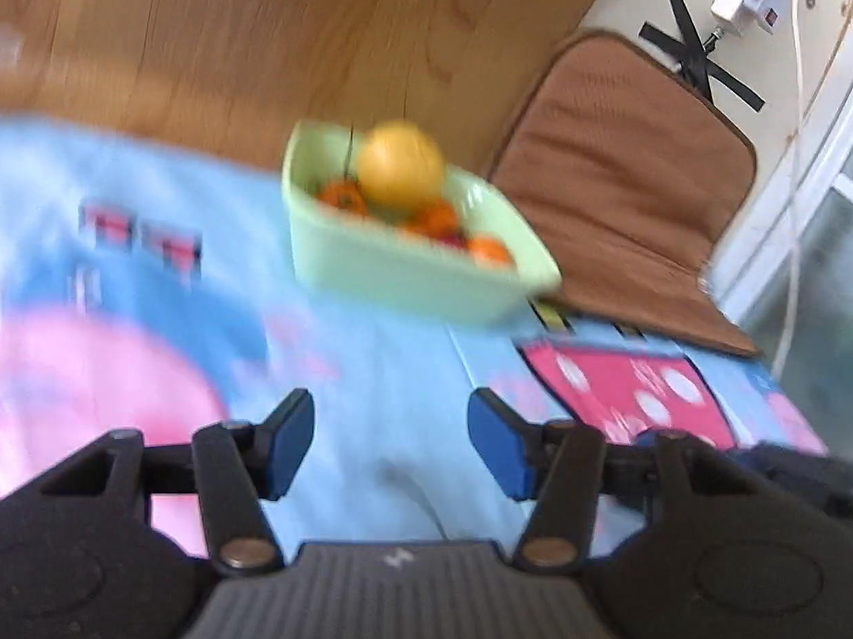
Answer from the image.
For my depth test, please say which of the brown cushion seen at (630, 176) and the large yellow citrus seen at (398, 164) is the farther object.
The more distant is the brown cushion.
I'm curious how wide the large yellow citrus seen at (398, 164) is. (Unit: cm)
I'd put it at 6.4 cm.
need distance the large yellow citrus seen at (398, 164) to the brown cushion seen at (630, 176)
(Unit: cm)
Looks like 30.1 cm.
